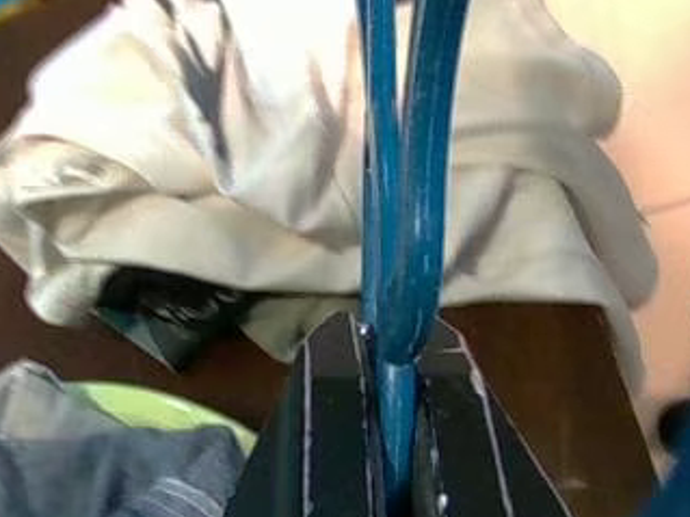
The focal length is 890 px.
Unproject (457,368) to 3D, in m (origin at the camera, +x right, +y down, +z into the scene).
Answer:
(0.011, 0.011, 0.088)

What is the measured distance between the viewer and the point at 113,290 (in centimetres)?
41.1

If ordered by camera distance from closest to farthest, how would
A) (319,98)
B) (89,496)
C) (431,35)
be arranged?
1. (431,35)
2. (89,496)
3. (319,98)

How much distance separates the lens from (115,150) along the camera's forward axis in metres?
0.386

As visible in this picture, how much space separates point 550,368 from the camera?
1.209ft

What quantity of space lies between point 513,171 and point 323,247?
9.0 centimetres

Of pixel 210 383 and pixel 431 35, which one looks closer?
pixel 431 35

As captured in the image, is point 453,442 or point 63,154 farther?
point 63,154

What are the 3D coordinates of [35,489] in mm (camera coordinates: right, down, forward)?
(-100, 75, 284)

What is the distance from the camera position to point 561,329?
37.5 centimetres

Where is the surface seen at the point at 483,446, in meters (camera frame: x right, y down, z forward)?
(0.012, 0.017, 0.079)

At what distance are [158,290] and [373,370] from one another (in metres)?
0.349

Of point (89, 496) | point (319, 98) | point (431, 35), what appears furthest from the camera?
point (319, 98)

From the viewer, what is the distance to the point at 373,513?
72 mm

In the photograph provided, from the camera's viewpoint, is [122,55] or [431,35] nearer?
[431,35]

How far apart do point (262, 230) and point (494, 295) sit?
4.15 inches

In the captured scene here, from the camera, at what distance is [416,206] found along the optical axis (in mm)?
81

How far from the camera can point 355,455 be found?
3.04 inches

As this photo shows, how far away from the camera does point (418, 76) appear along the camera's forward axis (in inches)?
2.99

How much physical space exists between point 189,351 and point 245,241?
7.4 centimetres

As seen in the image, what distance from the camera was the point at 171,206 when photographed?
386mm

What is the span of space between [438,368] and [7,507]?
0.750 ft
